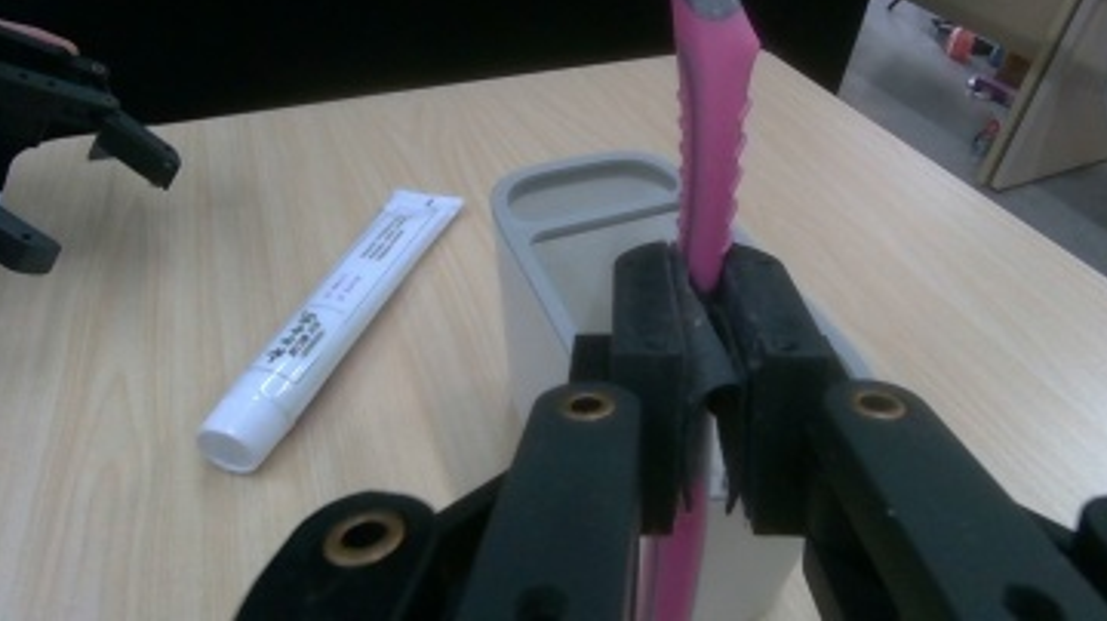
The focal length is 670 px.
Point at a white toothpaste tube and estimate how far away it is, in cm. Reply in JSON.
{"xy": [247, 425], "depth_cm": 25.8}
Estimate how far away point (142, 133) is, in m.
0.351
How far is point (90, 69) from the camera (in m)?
0.344
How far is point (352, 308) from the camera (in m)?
0.316
